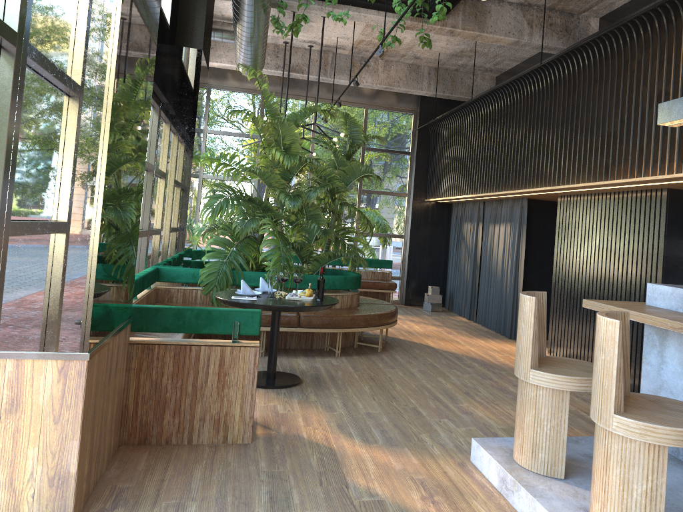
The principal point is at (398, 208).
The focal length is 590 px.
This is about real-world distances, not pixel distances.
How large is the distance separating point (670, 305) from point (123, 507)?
3374 millimetres

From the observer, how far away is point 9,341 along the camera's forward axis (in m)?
2.58

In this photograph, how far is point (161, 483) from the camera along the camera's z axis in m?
3.13

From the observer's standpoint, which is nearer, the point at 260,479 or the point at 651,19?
the point at 260,479

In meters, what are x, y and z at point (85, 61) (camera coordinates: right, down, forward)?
(-1.41, -0.66, 2.67)

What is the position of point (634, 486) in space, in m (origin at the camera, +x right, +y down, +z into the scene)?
(1.00, 1.17, 2.50)

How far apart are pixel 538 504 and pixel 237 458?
5.80ft

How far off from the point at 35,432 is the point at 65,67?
1.62 m

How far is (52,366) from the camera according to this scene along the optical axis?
2.61 metres

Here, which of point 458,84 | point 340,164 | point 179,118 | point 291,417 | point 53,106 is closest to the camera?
point 53,106

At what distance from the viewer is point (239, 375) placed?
3780 millimetres

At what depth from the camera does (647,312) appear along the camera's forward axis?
3.62m

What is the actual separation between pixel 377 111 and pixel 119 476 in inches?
354

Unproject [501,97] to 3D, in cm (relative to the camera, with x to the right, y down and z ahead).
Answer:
(144, -155, 825)

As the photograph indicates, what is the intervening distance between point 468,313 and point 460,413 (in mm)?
5260

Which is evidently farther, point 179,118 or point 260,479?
point 179,118

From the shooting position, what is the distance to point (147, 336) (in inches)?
179

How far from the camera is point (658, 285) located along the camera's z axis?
4.01 meters

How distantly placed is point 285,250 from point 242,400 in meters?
3.00

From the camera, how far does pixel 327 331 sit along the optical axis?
20.8ft

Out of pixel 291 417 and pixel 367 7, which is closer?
pixel 291 417

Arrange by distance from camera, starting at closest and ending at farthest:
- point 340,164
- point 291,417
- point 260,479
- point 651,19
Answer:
point 260,479 → point 291,417 → point 651,19 → point 340,164

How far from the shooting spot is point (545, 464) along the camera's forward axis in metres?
3.26
